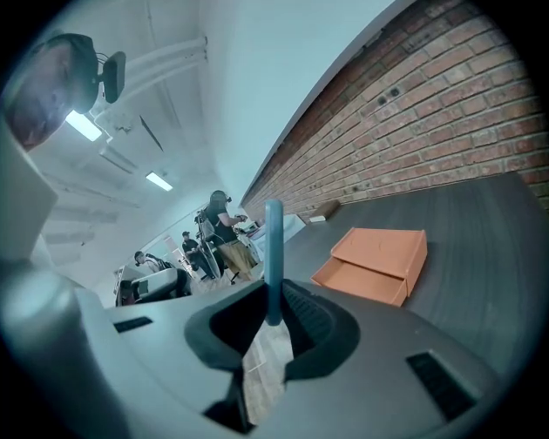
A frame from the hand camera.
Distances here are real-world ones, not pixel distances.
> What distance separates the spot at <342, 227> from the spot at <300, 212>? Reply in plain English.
Approximately 82.2 cm.
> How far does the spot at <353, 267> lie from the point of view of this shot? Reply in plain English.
Depth: 35.4 cm.
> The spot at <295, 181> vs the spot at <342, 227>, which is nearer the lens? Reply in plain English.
I'd say the spot at <342, 227>.
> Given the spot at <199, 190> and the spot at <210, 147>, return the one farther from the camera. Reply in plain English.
Looks like the spot at <199, 190>.
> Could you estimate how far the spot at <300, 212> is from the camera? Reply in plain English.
Looks like 142.8 cm.
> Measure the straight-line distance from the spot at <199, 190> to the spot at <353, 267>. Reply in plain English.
Somewhere around 427.2 cm.
